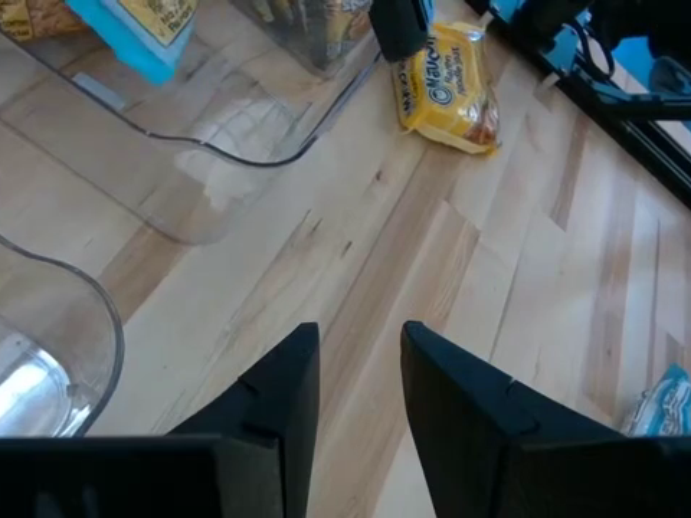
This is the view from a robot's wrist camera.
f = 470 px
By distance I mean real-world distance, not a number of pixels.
how far is it the point at column 72, row 36 to the point at column 124, row 49
A rough figure will do. -> 12 centimetres
If I drew a straight line from the point at column 151, row 393 to the point at column 259, row 180, how long would it be? A rough figure will do. -> 16 centimetres
Of the point at column 72, row 36 and the point at column 179, row 379, is the latter farther from the camera? -> Nope
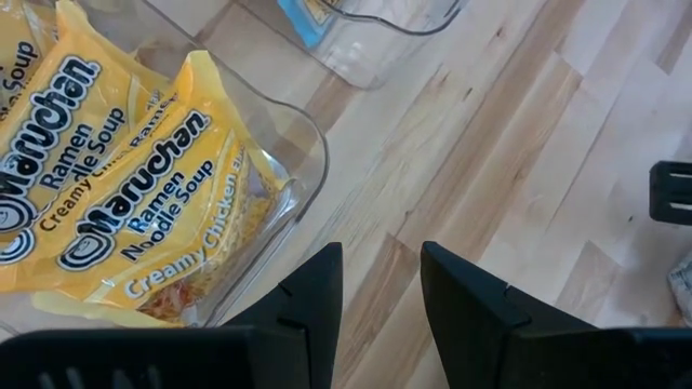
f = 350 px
how far is it the point at column 238, row 51 to the point at column 395, row 144
A rough figure will do. -> 15 centimetres
If I drew a straight line from the point at column 204, row 262 to the point at column 2, row 187, how long would it be? A rough figure will do. -> 10 centimetres
Of the point at column 2, row 187 and the point at column 307, row 65, is the latter farther from the camera? -> Yep
